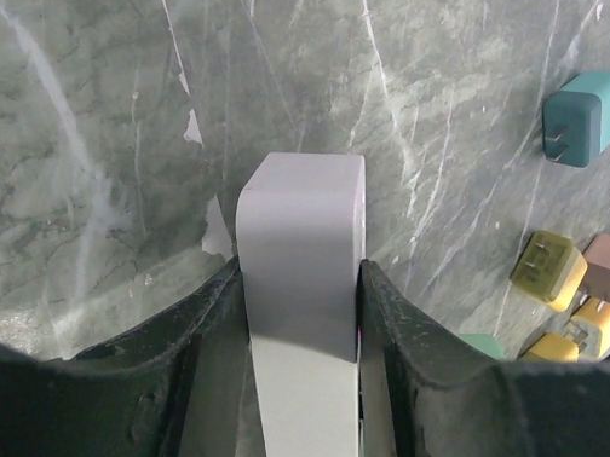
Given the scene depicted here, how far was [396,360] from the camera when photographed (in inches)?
3.04

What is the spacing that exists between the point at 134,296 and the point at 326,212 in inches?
2.88

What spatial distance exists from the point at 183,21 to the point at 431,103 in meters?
0.116

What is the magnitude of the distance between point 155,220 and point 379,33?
0.107m

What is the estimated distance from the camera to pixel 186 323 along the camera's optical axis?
0.093 metres

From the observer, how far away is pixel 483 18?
0.208 meters

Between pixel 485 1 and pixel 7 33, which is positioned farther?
pixel 485 1

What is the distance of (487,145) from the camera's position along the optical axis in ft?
0.790

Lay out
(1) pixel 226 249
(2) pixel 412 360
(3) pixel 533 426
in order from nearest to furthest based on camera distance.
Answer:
1. (3) pixel 533 426
2. (2) pixel 412 360
3. (1) pixel 226 249

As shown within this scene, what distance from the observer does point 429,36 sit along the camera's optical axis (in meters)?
0.193

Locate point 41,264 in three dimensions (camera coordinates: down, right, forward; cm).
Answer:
(1.0, -7.3, 13.5)

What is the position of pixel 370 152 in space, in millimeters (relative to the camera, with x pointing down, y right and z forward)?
(-31, 27, 194)

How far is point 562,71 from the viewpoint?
262mm

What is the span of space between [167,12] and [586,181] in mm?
310

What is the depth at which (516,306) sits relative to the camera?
32.0cm

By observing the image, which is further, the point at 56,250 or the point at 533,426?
the point at 56,250

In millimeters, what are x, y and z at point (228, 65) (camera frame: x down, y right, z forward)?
(-51, -24, 147)

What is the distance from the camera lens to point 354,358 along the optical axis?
13.7 centimetres

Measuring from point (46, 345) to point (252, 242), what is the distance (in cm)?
7.2

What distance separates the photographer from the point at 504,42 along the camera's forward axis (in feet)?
0.731

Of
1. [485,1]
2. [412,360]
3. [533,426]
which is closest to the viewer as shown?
[533,426]

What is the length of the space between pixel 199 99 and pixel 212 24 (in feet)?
0.074

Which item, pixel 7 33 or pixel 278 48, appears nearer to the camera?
pixel 7 33
